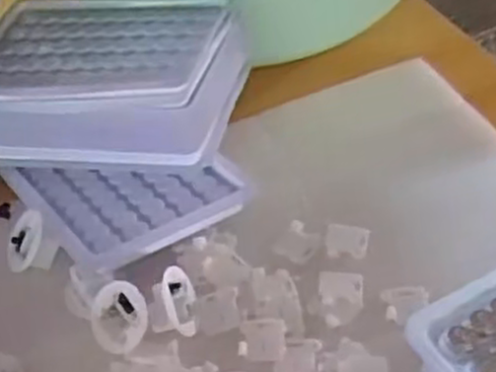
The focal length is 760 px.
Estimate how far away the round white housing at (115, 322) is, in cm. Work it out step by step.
Endpoints: (118, 280), (118, 354)
Real span ≈ 3.4 cm
Apparent span = 354 - 280 = 74 px
Distance from the camera = focal length * real span / apparent span = 760 * 3.4 / 74 = 34.9 cm
